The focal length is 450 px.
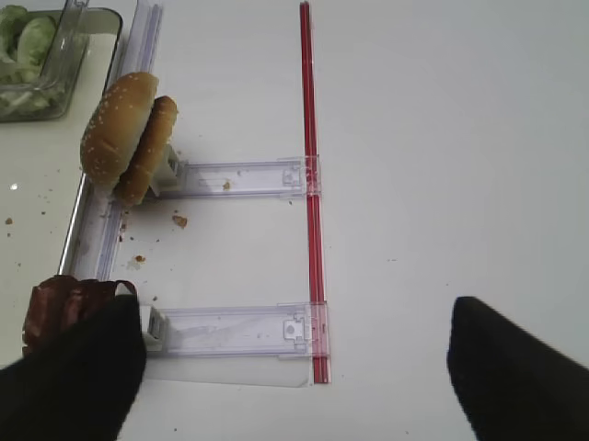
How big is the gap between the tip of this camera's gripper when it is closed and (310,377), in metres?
0.205

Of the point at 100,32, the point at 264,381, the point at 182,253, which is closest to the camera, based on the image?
the point at 264,381

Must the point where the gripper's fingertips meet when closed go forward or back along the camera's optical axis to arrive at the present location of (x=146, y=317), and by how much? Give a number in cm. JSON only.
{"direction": "forward", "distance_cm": 16.7}

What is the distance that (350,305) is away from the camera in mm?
330

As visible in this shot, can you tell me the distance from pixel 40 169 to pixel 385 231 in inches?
11.85

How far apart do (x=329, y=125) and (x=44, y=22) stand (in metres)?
0.289

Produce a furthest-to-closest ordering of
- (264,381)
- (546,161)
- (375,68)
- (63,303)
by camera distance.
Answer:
(375,68)
(546,161)
(264,381)
(63,303)

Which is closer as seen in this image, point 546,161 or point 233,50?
point 546,161

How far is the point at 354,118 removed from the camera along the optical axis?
0.416 meters

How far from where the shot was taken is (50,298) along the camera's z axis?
26.8 centimetres

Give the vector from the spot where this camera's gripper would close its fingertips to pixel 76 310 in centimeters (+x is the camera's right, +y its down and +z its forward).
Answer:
(-13.4, 3.0, 15.6)

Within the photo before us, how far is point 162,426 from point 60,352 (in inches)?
9.50

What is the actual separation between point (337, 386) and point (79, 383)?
0.243 metres

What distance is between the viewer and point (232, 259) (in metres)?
0.350

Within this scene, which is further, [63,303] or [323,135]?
[323,135]

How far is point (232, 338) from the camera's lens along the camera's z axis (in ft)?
1.051

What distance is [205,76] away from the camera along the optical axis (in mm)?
447

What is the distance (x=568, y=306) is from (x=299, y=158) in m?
0.235

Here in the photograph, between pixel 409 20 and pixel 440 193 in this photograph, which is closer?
pixel 440 193

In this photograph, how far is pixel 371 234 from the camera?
35.8cm

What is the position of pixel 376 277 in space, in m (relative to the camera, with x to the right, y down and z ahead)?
(0.060, 0.053, 0.340)

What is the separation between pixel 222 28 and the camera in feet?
1.577

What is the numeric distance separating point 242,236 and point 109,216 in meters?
0.112

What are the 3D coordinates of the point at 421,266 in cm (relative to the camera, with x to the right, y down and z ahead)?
(9.4, 4.6, 34.3)

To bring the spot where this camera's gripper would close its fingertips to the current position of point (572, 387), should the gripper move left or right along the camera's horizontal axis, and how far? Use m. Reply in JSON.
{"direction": "right", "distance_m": 0.046}

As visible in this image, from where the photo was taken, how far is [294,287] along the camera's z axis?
0.338 m

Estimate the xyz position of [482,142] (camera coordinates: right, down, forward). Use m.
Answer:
(0.164, -0.056, 0.398)
